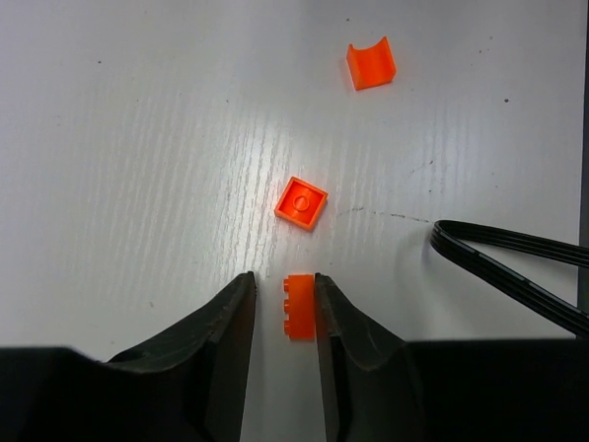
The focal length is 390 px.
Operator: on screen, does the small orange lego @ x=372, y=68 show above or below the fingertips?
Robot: In the frame, the small orange lego @ x=372, y=68 is above the fingertips.
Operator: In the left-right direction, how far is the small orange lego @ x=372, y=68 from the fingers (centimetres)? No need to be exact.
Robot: Just about 4 cm right.
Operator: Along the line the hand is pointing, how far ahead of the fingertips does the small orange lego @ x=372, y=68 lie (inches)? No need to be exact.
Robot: Roughly 3 in ahead of the tips.
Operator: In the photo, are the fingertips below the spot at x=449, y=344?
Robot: No.
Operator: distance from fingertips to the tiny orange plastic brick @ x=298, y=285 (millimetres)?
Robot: 6 mm from the fingertips.
